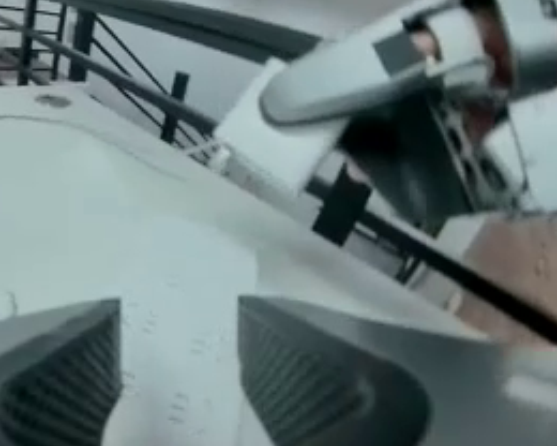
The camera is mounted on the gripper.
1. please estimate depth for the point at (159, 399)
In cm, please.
15.4 centimetres
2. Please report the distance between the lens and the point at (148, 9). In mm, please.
603 millimetres
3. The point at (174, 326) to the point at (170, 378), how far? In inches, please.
1.5 inches
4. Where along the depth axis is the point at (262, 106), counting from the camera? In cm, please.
15.2 centimetres
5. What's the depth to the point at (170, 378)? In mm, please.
167 millimetres
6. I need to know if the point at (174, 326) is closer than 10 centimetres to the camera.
No
